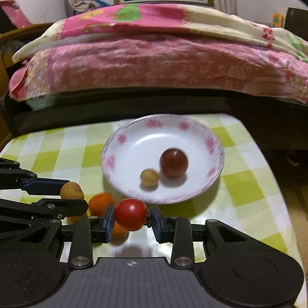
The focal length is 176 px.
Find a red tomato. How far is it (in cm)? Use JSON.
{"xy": [130, 214], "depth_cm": 13.1}
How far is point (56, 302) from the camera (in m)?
0.034
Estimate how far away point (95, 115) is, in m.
0.366
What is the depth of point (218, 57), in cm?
26.6
